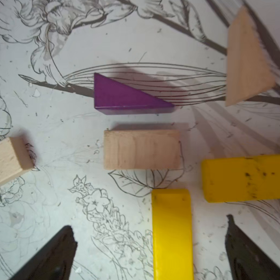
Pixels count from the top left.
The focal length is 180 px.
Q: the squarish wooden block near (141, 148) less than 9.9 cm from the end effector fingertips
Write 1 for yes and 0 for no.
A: 1
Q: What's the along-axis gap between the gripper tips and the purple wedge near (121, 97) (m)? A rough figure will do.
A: 0.07
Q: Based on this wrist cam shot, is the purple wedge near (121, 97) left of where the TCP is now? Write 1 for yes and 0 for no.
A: 1
